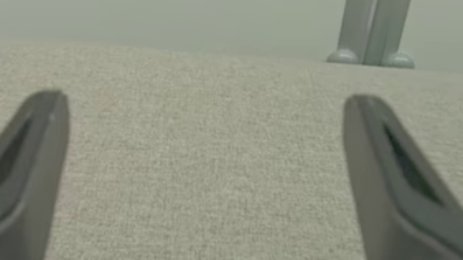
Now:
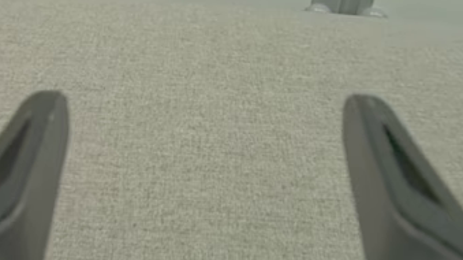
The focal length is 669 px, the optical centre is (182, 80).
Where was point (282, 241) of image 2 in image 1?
out of view
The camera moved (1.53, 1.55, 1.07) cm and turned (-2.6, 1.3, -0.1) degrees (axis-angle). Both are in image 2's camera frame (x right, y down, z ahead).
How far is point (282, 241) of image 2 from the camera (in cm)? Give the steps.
Match in image 1: out of view, so can't triangulate
Depth by eye ≈ 26.7 cm
